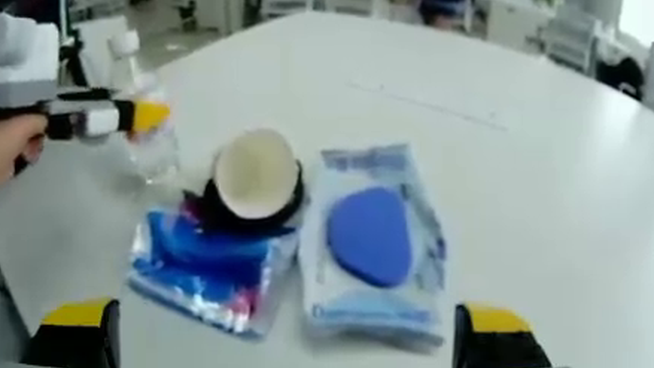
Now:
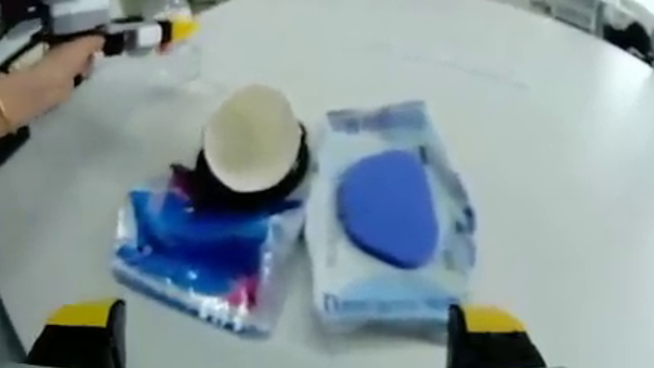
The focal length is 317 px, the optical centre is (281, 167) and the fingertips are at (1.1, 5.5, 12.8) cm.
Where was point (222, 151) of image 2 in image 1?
[230, 183]
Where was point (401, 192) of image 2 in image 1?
[381, 224]
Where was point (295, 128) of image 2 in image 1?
[293, 166]
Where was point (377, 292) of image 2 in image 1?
[357, 305]
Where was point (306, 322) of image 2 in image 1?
[296, 327]
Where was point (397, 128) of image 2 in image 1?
[381, 168]
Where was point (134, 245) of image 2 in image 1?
[148, 258]
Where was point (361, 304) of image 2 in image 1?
[343, 313]
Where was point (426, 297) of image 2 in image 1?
[400, 311]
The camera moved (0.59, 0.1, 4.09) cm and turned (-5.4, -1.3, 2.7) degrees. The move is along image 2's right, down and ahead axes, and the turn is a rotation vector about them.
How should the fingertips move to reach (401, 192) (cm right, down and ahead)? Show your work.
Match in image 1: (381, 224)
Lens distortion: too large to triangulate
Estimated depth ≈ 23.1 cm
Right of the camera ≈ 9.2 cm
Down from the camera ≈ 2.0 cm
Offset = (right, down, depth) - fingertips = (9.2, 2.0, 23.1) - (1.1, 5.5, 12.8) = (8.1, -3.5, 10.3) cm
Would the fingertips close on that exact spot? no
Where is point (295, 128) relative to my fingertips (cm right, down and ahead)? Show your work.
Match in image 1: (293, 166)
Lens distortion: small
With the camera's turn undone = (293, 166) rotated by (5.4, 1.3, -2.7) degrees = (300, 135)
Shift in y = 135 - 128 = 7 px, too small to triangulate
Estimated depth ≈ 22.6 cm
Right of the camera = (x - centre x) · depth / focal length = (295 - 281) · 22.6 / 317 = 1.0 cm
Down from the camera = (y - centre y) · depth / focal length = (128 - 167) · 22.6 / 317 = -2.8 cm
Offset = (right, down, depth) - fingertips = (1.0, -2.8, 22.6) - (1.1, 5.5, 12.8) = (-0.1, -8.3, 9.8) cm
Would the fingertips close on that exact spot? no
